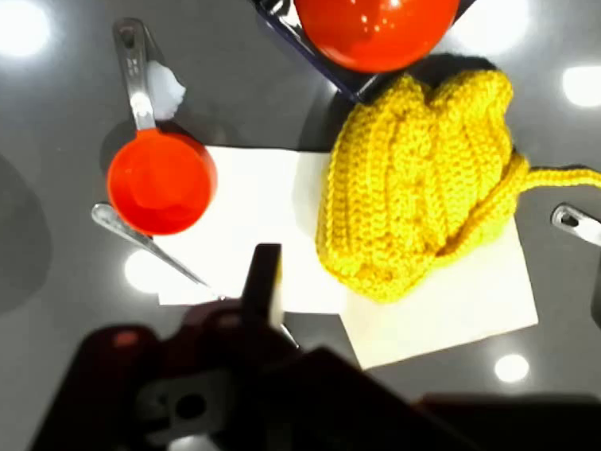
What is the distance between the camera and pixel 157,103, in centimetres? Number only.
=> 42.1
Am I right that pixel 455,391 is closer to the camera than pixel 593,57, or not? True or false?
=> False
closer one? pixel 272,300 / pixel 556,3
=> pixel 272,300
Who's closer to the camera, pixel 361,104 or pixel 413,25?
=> pixel 413,25
